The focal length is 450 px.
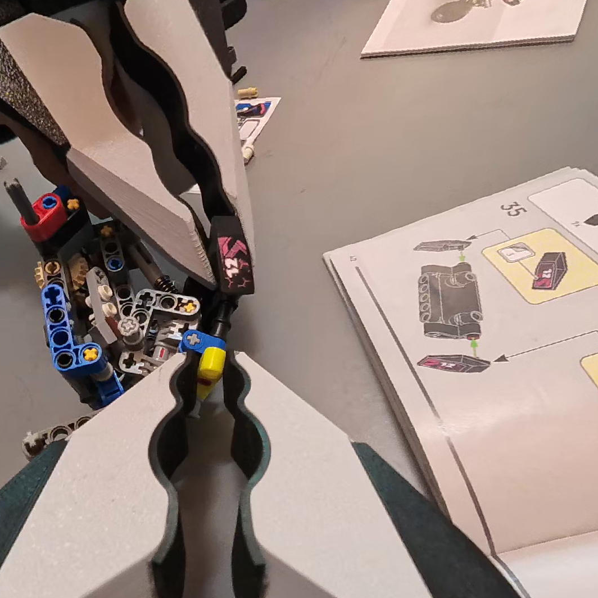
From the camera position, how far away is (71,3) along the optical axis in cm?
16.5

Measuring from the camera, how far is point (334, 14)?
35.9cm

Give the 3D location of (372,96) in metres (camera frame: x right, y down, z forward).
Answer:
(0.034, -0.107, 0.292)

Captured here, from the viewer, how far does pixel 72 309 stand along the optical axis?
0.488ft

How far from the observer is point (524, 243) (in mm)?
199

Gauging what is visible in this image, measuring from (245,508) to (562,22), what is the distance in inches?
12.01

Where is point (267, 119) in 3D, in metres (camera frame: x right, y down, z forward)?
(-0.025, -0.103, 0.299)

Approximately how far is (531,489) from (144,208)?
14.5cm

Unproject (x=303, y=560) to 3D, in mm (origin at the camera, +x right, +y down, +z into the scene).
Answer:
(0, 40, 64)

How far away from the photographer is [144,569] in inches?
2.29

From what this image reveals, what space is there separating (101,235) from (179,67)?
62mm

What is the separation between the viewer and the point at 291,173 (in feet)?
0.867

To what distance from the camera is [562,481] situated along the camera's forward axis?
0.138 meters

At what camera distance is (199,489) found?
15.7cm

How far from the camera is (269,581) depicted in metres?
0.062
